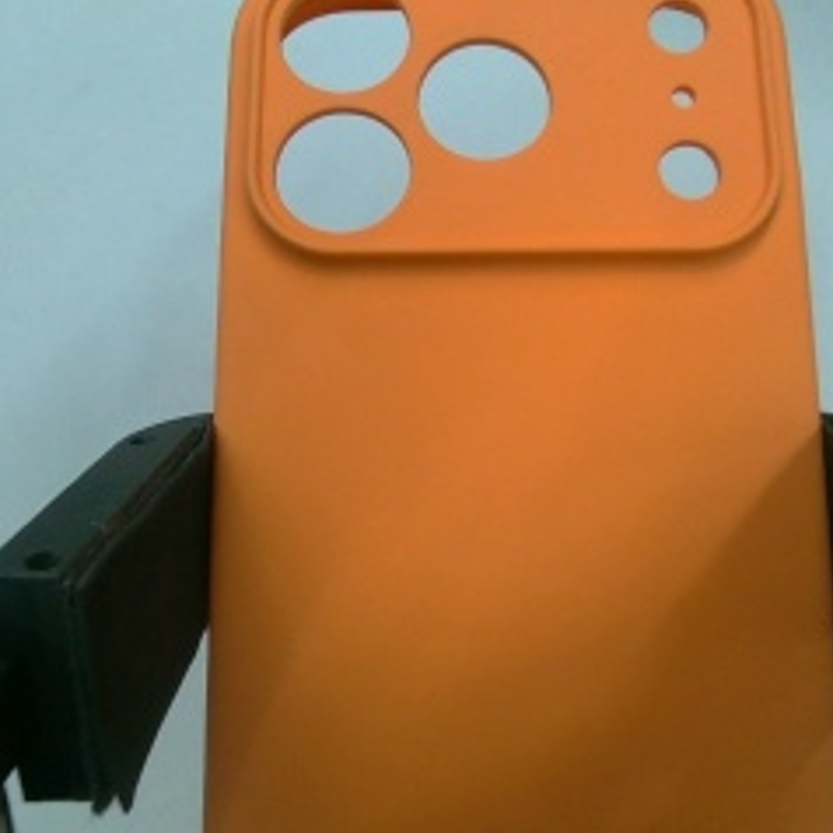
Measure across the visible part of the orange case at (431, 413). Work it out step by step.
Actual size ≈ 6.7 cm
Edge pixels: (218, 413), (817, 413)
Size in the image = 817 - 218 = 599 px
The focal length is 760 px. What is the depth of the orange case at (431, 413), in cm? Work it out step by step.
Depth = focal length × actual size / size in the image = 760 × 6.7 / 599 = 8.5 cm
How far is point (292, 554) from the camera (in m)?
0.08
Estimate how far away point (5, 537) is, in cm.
19.4
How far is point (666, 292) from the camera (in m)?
0.09
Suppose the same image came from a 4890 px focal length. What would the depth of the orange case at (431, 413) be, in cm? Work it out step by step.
Depth = focal length × actual size / size in the image = 4890 × 6.7 / 599 = 54.7 cm
